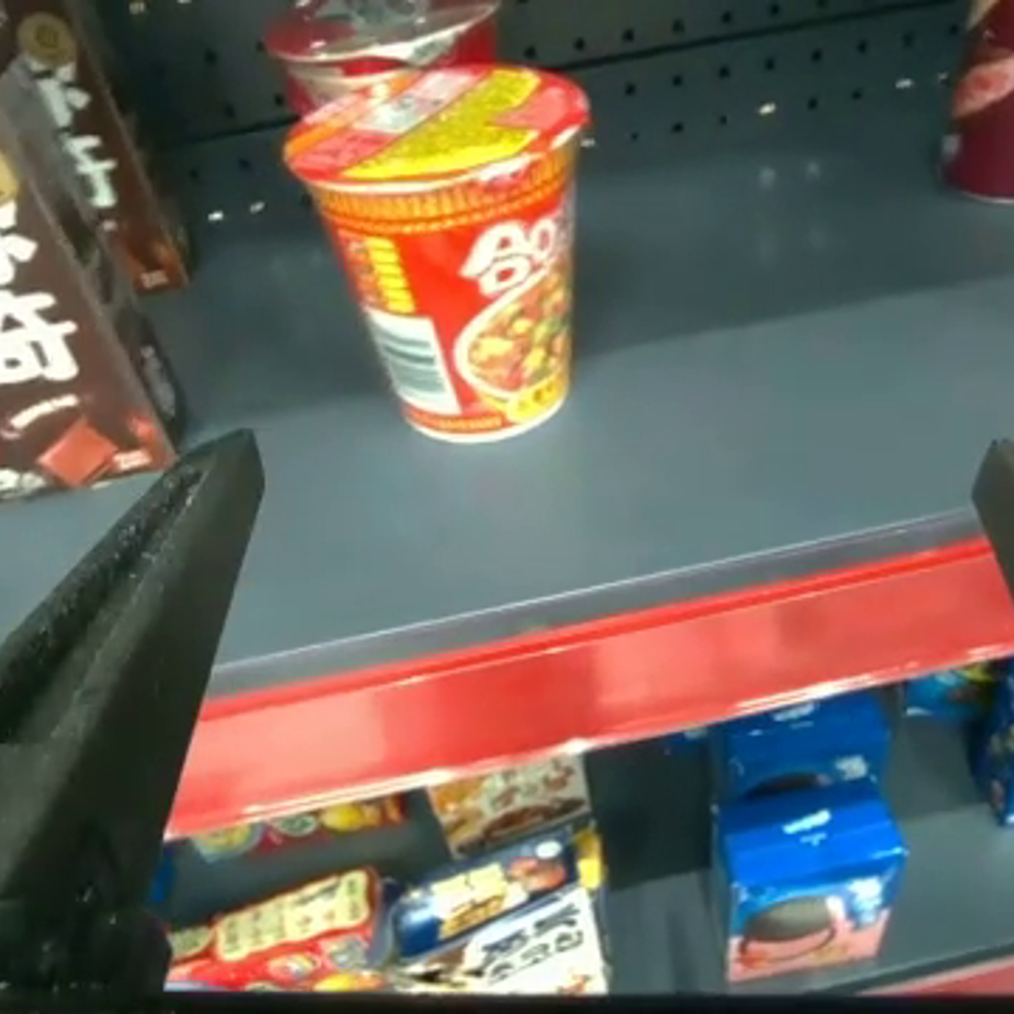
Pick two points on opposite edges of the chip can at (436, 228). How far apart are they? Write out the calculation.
Real span ≈ 12.3 cm
Edge pixels: (436, 71), (436, 435)
Span in pixels = 435 - 71 = 364 px
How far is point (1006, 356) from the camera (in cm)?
34.8
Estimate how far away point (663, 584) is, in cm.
28.3
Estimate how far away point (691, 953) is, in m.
0.594
